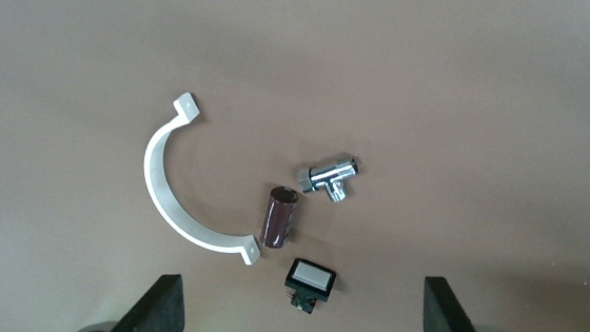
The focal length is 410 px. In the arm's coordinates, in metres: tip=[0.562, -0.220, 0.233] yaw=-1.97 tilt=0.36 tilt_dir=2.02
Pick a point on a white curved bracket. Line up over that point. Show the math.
White curved bracket: pixel (214, 240)
Spot straight below the gripper: (378, 124)
Error right in the picture ≈ -0.185 m
Error up in the picture ≈ -0.146 m
Picture right, in the arm's axes = (cos(yaw), sin(yaw)) = (cos(-1.97), sin(-1.97)) = (-0.389, -0.921)
Picture up, in the arm's axes = (-sin(yaw), cos(yaw)) = (0.921, -0.389)
Move = error right · picture right + error up · picture up = -0.185 · (-0.389, -0.921) + (-0.146) · (0.921, -0.389) = (-0.063, 0.227) m
New position = tip + move = (0.562, -0.220) + (-0.063, 0.227) = (0.499, 0.007) m
Length of the move = √((-0.063)² + 0.227²) = 0.236 m
Lined up before moving (within 0.02 m)? 0.236 ≥ 0.02, so no
